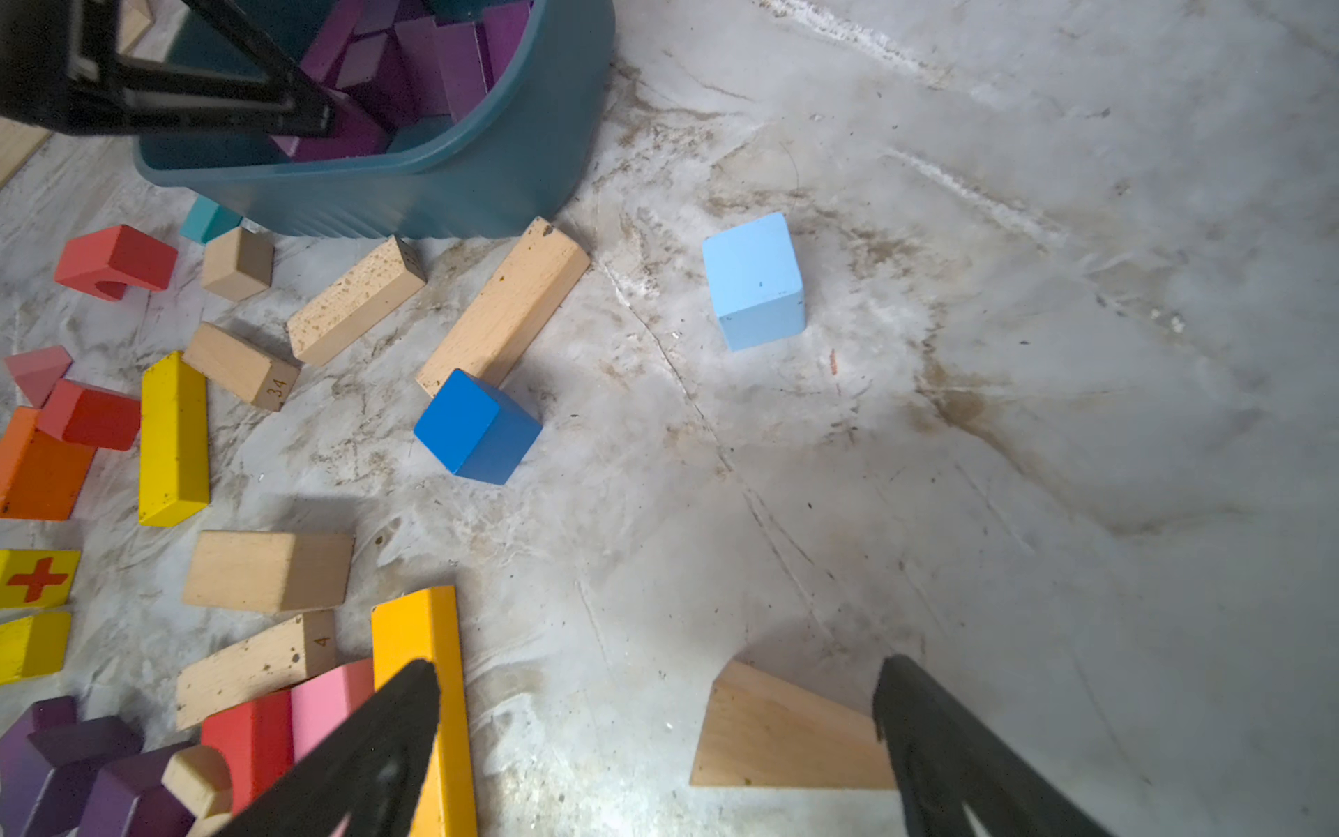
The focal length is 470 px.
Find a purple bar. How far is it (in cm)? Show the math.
Location: (374, 79)
Edge pixels: (348, 93), (407, 75)
Size in pixels = √((407 − 348)² + (93 − 75)²) = 62 px
Real size ≈ 3.2 cm
Distance from the camera = focal length × real size ÷ size in pixels = 470 × 3.2 ÷ 62 = 24.3 cm
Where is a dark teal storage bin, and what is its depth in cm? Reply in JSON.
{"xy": [495, 172], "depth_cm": 18.5}
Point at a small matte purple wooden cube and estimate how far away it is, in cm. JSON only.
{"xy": [132, 806], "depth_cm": 18.3}
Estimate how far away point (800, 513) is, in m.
0.161
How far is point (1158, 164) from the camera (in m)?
0.154
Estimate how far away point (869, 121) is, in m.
0.189
